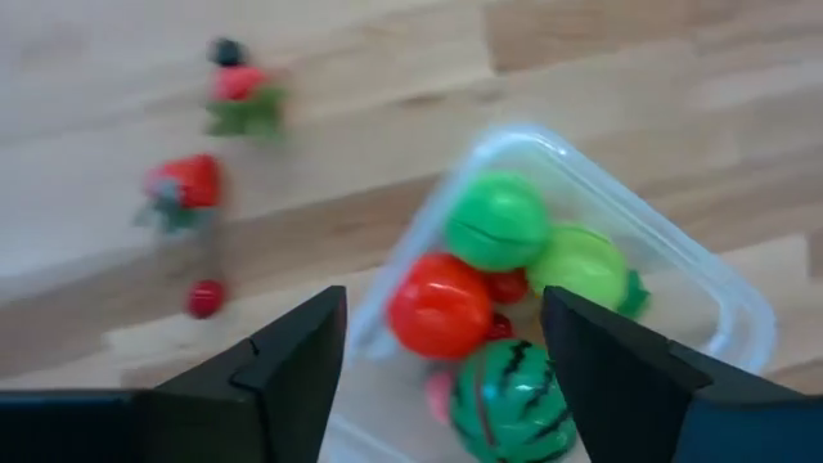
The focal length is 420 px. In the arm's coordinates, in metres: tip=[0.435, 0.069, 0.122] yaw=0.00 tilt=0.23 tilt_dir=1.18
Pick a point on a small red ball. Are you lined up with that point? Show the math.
Small red ball: pixel (203, 299)
Spot straight below the gripper: (413, 237)
Error right in the picture ≈ -0.115 m
Error up in the picture ≈ -0.030 m
Picture right, in the arm's axes = (cos(yaw), sin(yaw)) = (cos(0.00), sin(0.00)) = (1.000, 0.000)
Picture up, in the arm's axes = (-sin(yaw), cos(yaw)) = (0.000, 1.000)
Move = error right × picture right + error up × picture up = -0.115 × (1.000, 0.000) + (-0.030) × (0.000, 1.000) = (-0.115, -0.030) m
New position = tip + move = (0.435, 0.069) + (-0.115, -0.030) = (0.320, 0.039) m
Distance to move = √((-0.115)² + (-0.030)²) = 0.119 m
Lined up (within 0.02 m)? 0.119 ≥ 0.02, so no
